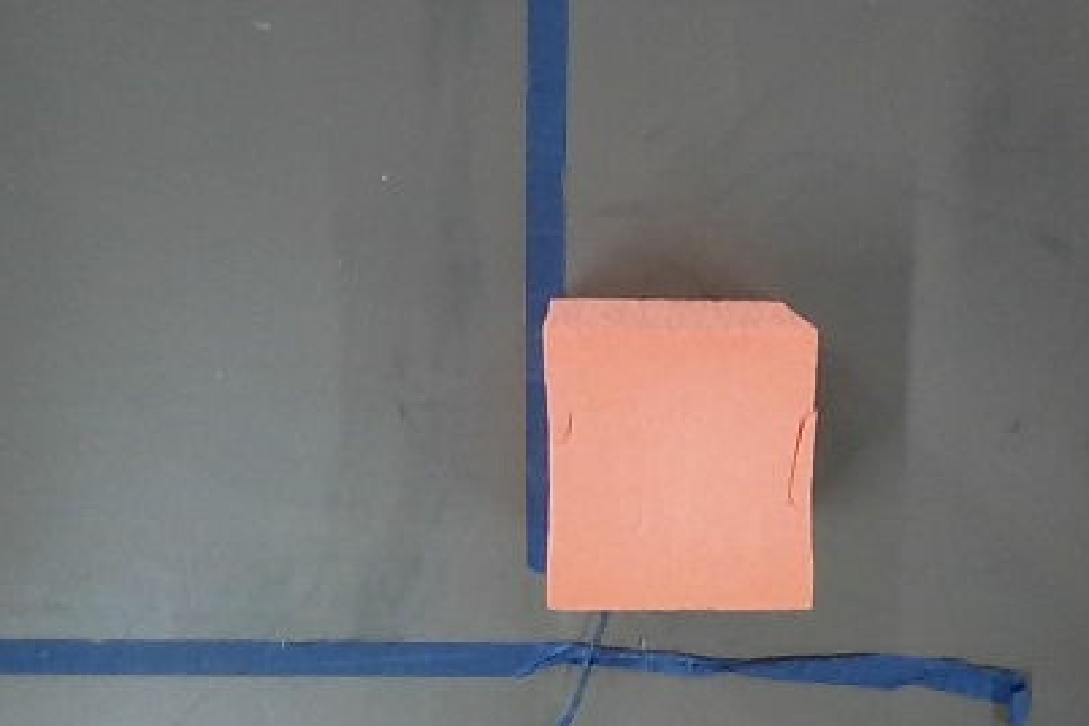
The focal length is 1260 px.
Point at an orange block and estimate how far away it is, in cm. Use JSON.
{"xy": [681, 402], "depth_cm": 26.6}
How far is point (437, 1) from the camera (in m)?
0.30
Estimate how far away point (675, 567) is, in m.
0.27
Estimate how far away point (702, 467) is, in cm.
26.9
